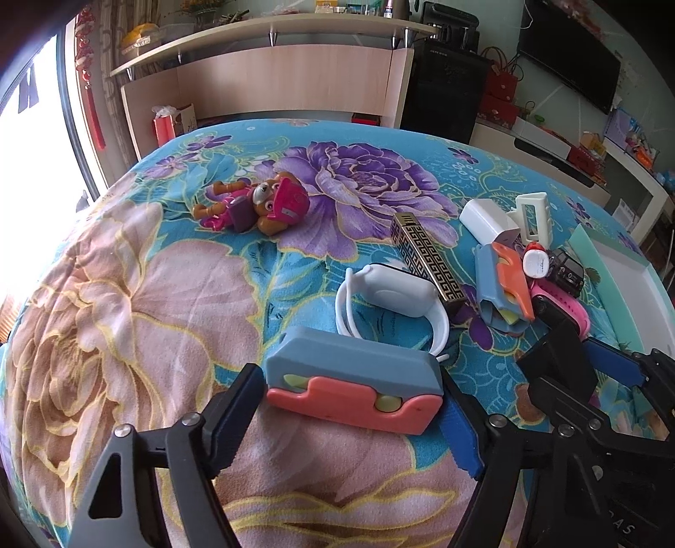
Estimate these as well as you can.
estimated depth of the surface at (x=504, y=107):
95.1 centimeters
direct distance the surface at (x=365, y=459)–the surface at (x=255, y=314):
9.3 centimeters
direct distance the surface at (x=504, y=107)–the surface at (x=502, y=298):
158.5 centimeters
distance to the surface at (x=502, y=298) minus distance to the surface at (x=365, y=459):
3.6 centimeters
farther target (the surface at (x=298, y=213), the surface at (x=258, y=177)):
the surface at (x=258, y=177)
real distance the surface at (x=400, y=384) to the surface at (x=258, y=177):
22.3 centimeters
